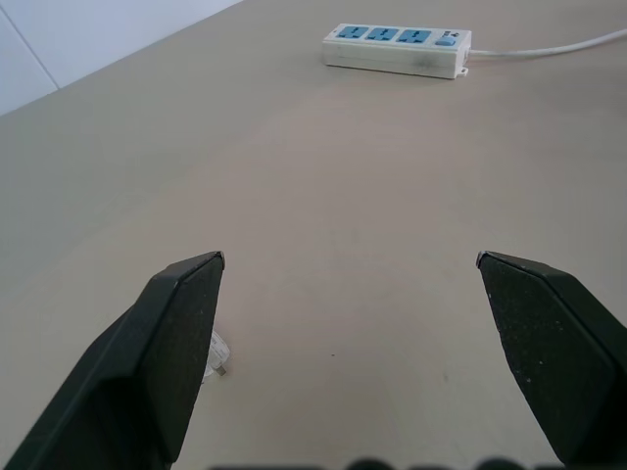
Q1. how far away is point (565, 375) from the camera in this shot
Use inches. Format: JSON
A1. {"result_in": 2.7}

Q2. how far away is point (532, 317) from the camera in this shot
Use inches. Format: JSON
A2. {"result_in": 3.1}

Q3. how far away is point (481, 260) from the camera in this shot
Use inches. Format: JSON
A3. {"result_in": 4.1}

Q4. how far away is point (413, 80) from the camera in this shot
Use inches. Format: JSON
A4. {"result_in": 17.6}

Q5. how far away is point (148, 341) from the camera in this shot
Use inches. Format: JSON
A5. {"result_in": 2.4}

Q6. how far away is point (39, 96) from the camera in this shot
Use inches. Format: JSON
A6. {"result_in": 24.9}

